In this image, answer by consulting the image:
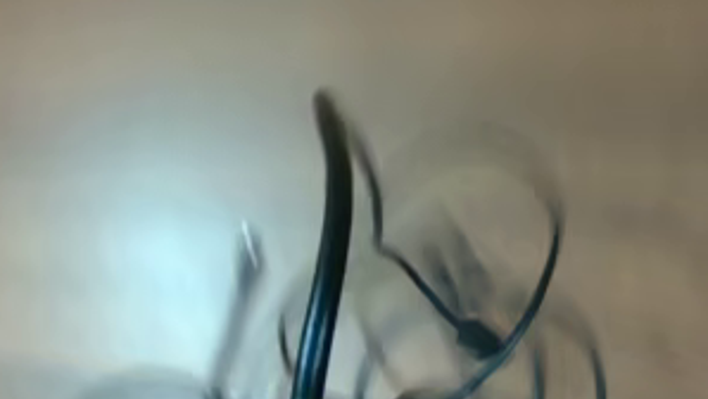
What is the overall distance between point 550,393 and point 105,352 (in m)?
0.266

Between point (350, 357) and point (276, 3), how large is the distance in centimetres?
25.3

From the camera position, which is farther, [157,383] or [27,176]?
[27,176]

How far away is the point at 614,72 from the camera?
1.408 feet

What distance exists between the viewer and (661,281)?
1.255 ft

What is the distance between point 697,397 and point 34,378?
0.382m

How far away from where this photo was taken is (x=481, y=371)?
39.6cm

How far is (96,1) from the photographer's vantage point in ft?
1.961

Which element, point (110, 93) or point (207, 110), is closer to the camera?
point (207, 110)

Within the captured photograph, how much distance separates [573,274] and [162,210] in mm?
259

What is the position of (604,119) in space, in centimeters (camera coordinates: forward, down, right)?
(42.1, -4.3, 13.3)

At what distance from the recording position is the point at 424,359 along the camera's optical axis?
407 millimetres

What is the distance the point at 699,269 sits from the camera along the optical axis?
379mm

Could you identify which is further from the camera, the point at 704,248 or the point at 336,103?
the point at 336,103

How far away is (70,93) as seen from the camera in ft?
1.870

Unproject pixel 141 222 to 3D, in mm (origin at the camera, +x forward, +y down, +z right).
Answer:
(503, 15, -141)

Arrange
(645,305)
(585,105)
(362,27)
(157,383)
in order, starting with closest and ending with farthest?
1. (645,305)
2. (585,105)
3. (157,383)
4. (362,27)

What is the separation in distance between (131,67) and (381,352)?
0.949 ft

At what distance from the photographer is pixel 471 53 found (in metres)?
0.463

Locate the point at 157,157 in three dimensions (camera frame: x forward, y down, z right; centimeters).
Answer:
(51.7, -2.8, -13.4)

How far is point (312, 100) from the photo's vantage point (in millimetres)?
491

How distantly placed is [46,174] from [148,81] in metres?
0.101

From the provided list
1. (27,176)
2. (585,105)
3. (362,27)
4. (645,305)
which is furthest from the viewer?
(27,176)
